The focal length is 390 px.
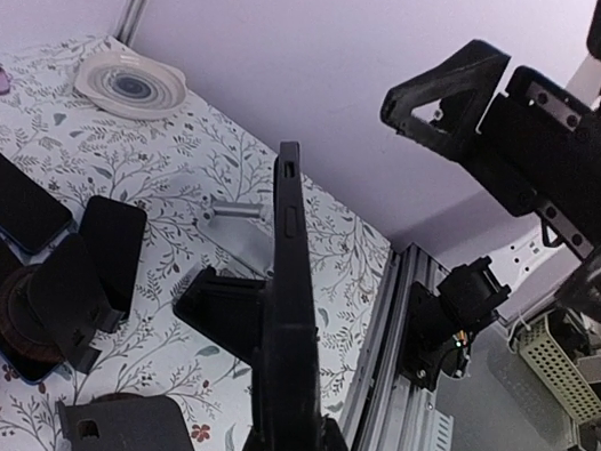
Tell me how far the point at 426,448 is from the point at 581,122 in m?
0.416

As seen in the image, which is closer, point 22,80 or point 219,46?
point 22,80

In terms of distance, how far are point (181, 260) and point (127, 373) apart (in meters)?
0.147

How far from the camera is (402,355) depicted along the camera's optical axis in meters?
0.489

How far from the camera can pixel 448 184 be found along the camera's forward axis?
0.652 meters

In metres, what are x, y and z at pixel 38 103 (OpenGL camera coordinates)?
(-0.361, 0.172, -0.438)

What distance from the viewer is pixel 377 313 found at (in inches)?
21.08

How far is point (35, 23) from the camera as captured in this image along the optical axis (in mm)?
482

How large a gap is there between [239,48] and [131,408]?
0.612 meters

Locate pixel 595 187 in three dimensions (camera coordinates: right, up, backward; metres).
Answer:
(0.136, 0.018, -0.143)

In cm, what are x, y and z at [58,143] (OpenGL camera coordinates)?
(-30.2, 10.5, -41.7)

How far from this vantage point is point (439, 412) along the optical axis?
1.507 feet

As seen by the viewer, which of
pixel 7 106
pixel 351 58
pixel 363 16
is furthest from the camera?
pixel 351 58

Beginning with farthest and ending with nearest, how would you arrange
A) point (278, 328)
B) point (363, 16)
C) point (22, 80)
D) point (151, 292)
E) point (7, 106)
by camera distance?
point (363, 16) → point (22, 80) → point (7, 106) → point (151, 292) → point (278, 328)

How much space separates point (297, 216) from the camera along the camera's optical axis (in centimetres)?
10.1

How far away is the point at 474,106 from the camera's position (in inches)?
6.91

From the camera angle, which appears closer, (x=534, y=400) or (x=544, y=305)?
(x=534, y=400)

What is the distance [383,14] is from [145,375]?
59.3 centimetres

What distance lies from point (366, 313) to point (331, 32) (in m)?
0.448

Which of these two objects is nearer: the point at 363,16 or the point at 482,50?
the point at 482,50

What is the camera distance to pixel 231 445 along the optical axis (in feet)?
0.987

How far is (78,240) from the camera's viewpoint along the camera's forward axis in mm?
255

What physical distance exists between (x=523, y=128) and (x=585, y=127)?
3.7cm
